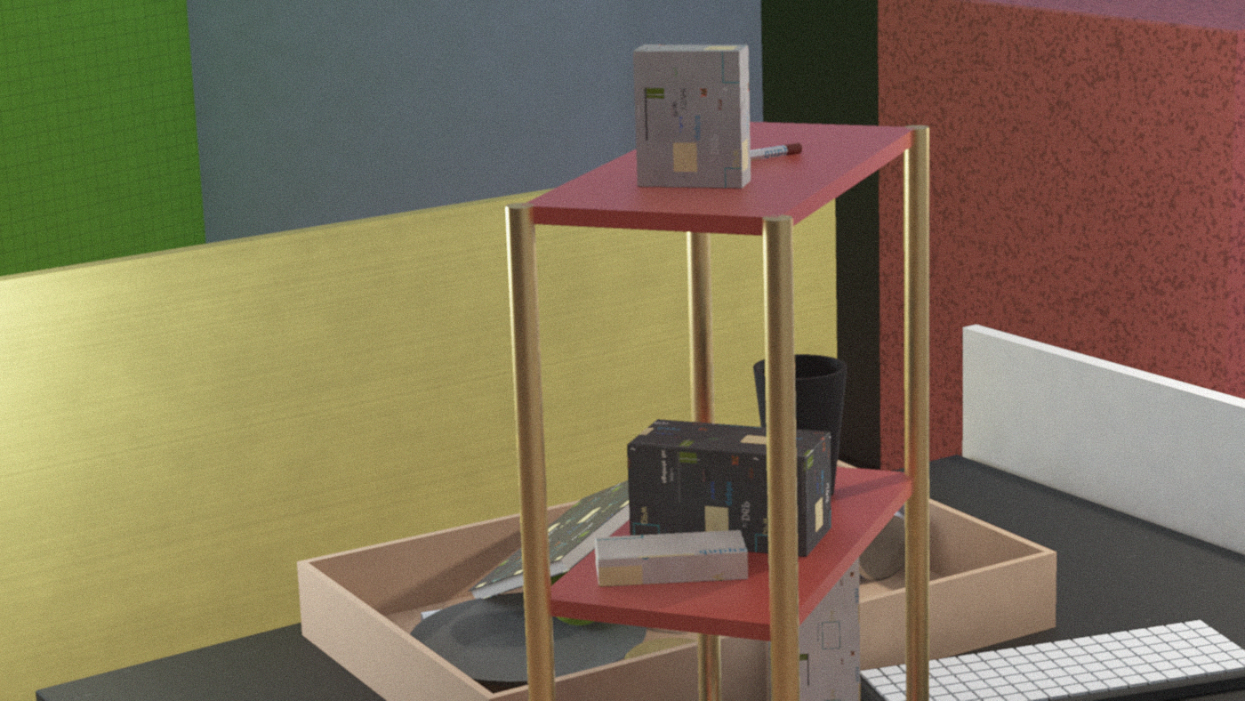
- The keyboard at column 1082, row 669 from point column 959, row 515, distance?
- 0.27 m
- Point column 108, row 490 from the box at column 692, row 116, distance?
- 1.11 m
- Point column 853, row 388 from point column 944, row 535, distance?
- 2.36 m
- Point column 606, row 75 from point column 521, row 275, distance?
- 4.00 m
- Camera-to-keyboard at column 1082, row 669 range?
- 2.12 m
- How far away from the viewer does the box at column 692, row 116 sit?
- 1.55 m
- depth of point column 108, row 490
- 2.46 m
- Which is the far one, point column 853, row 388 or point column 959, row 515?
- point column 853, row 388
